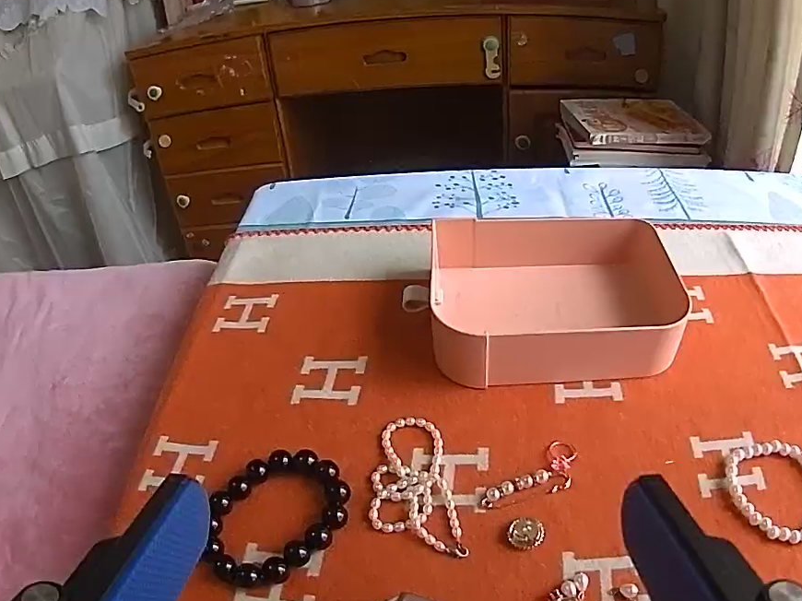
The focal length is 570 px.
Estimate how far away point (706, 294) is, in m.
0.419
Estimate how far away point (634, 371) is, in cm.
35.8
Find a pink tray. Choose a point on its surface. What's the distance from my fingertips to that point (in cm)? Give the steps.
Where the fingertips would meet: at (417, 461), depth ≈ 13.1 cm
Pink tray: at (532, 299), depth ≈ 43.0 cm
Forward = object depth - fingertip depth = 43.0 - 13.1 = 29.9 cm
Right of the fingertips ≈ 8.7 cm
Down from the fingertips ≈ -4.6 cm
Straight-line distance = sqrt(forward^2 + right^2 + down^2) = sqrt(29.9^2 + 8.7^2 + (-4.6)^2) = 31.5 cm
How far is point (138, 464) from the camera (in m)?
0.337
